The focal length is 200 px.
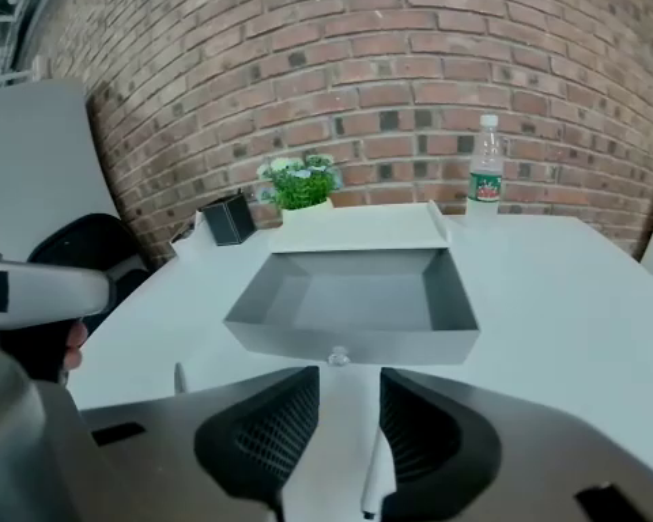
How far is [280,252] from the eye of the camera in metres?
0.289

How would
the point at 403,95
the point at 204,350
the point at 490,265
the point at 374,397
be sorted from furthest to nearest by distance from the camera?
the point at 403,95
the point at 490,265
the point at 204,350
the point at 374,397

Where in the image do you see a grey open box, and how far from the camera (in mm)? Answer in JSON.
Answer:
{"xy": [348, 335], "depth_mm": 161}

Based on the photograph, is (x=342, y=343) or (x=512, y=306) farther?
(x=512, y=306)

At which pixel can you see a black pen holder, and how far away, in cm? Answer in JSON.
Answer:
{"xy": [231, 215], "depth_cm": 50.2}

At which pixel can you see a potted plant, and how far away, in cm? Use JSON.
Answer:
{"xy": [301, 185], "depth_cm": 39.6}

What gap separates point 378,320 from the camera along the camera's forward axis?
0.223 metres

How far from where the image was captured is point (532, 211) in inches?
15.75

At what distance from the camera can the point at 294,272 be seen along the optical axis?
0.318 metres

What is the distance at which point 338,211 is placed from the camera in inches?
14.10

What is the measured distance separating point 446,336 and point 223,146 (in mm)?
632

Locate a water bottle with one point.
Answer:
[487, 159]

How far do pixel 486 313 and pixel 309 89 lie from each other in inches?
21.30

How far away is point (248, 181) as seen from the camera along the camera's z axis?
0.537m

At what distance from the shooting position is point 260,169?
16.37 inches

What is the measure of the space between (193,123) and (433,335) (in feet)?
2.335

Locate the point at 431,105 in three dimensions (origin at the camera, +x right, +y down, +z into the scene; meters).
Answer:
(0.220, -0.347, 0.356)

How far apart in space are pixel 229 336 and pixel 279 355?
0.288ft

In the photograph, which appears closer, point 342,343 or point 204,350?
point 342,343

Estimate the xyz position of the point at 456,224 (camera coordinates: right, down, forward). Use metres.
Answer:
(0.287, -0.084, 0.402)

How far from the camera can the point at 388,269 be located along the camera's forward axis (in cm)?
27.6

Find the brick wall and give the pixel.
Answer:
(362, 49)

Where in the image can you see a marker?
(376, 462)
